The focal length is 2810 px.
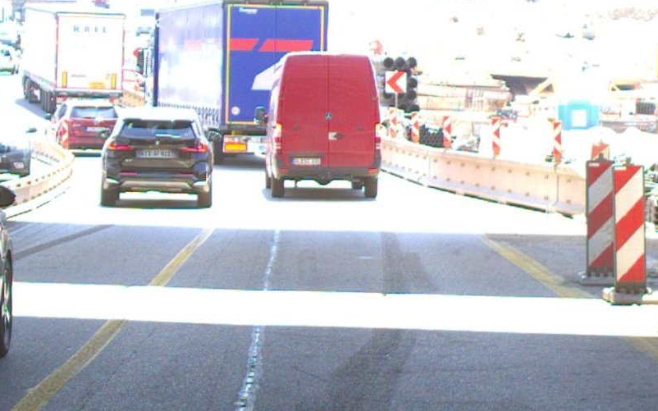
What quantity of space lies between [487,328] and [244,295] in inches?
157

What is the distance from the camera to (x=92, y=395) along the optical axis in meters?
16.0

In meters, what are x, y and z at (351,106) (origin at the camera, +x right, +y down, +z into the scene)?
(0.40, -1.75, 49.75)

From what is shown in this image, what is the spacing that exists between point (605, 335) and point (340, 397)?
5224 millimetres

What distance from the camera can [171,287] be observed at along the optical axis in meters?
25.7

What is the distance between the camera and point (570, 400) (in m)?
16.3

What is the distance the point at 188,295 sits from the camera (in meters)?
24.7

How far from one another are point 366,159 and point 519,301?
2544cm

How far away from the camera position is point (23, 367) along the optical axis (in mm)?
17555

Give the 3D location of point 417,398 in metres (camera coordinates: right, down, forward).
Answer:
(0.50, 1.10, 16.12)

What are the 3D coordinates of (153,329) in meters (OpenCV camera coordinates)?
(-1.30, 0.91, 20.83)

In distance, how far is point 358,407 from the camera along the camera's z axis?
51.3 ft

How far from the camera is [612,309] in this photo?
23.8 m

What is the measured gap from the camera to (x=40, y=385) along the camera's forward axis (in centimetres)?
1643

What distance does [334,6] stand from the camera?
219ft
